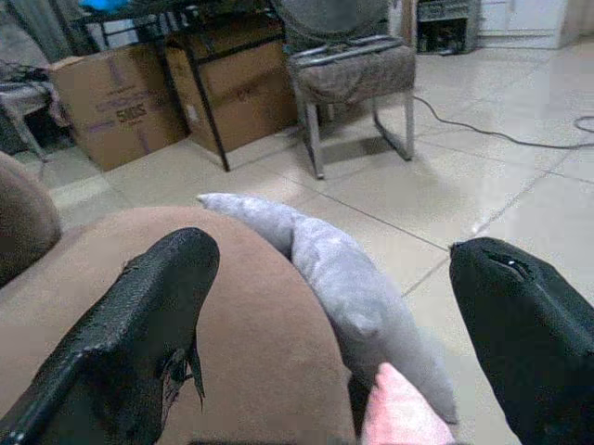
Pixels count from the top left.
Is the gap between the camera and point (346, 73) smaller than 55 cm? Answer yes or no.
No.
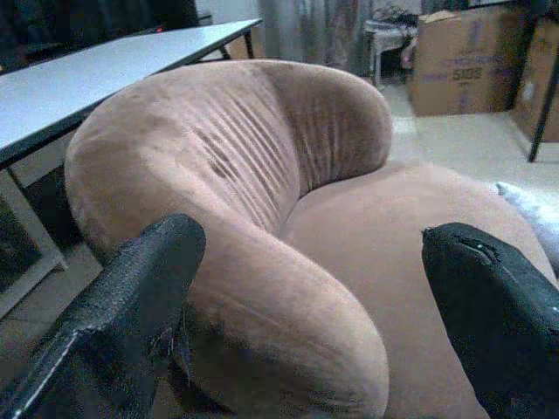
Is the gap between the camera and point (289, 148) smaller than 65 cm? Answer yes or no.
No.
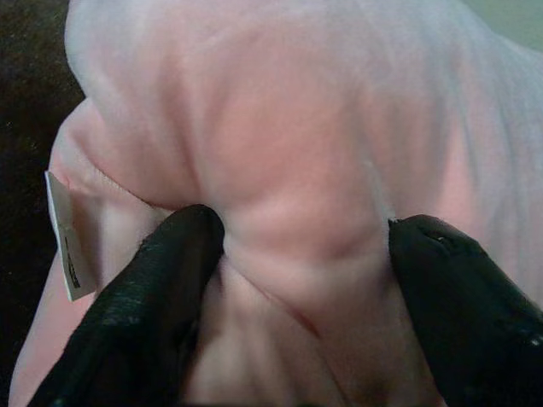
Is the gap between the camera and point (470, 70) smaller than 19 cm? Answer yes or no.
Yes.
